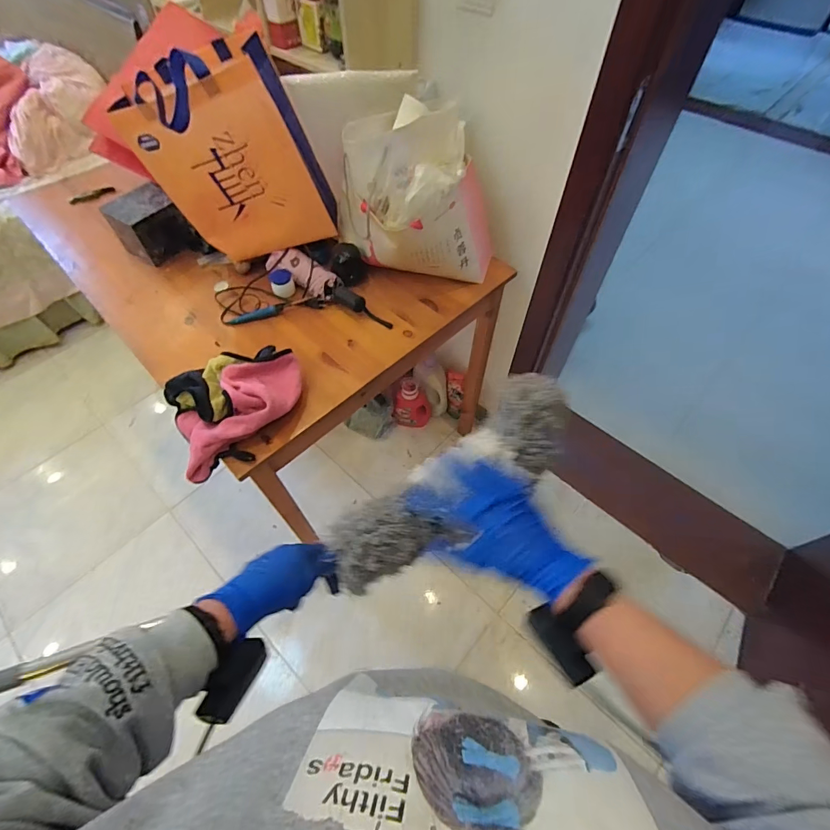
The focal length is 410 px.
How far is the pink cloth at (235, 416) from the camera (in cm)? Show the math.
Endpoints: (178, 430), (302, 375)
Actual span ≈ 23.8 cm
Apparent span = √((302 − 178)² + (430 − 375)²) = 136 px
Distance from the camera = focal length × actual span ÷ apparent span = 410 × 23.8 ÷ 136 = 71.8 cm
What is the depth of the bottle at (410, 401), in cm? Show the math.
Endpoints: (412, 376), (412, 428)
Actual span ≈ 18.9 cm
Apparent span = 428 − 376 = 52 px
Distance from the camera = focal length × actual span ÷ apparent span = 410 × 18.9 ÷ 52 = 149.0 cm
